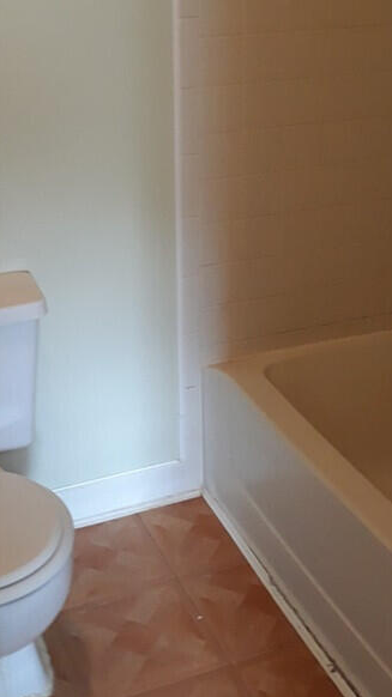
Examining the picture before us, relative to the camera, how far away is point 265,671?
6.47 ft

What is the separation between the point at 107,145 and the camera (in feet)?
6.88

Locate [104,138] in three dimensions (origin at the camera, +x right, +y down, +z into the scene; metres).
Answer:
(-0.21, -0.48, 2.09)

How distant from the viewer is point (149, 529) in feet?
7.93

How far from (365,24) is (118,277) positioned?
86cm

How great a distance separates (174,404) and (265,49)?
3.05 feet

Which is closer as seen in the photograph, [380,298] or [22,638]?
[22,638]

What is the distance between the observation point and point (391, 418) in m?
2.50

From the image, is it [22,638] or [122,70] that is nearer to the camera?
[22,638]

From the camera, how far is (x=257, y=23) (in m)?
2.11

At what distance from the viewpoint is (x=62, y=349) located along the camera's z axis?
7.37 ft

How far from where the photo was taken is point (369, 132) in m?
2.32

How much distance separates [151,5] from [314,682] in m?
1.49

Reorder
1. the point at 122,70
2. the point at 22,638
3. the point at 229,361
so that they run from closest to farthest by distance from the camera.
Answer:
the point at 22,638, the point at 122,70, the point at 229,361

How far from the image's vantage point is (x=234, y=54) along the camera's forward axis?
2113 millimetres

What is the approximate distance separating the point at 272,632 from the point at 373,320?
0.91 metres

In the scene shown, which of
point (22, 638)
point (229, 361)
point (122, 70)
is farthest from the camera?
point (229, 361)

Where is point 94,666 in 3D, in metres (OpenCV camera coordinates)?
(-0.22, 0.67, 2.00)

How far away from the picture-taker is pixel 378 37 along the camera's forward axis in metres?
2.23

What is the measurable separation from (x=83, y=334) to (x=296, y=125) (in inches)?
28.9

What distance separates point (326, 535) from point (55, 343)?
78 centimetres

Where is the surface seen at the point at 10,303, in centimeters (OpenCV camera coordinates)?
(-39, -9, 194)

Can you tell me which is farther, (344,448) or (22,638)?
(344,448)
